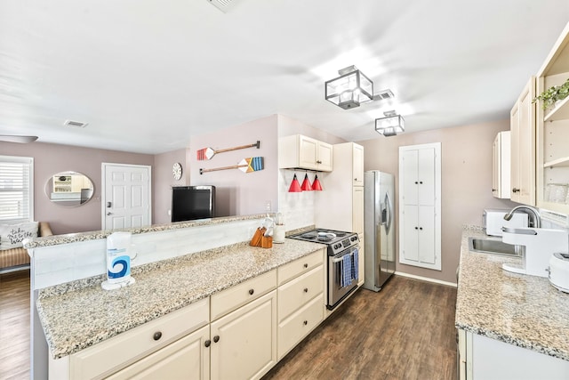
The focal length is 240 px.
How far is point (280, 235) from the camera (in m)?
2.668
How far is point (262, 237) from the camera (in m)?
2.451
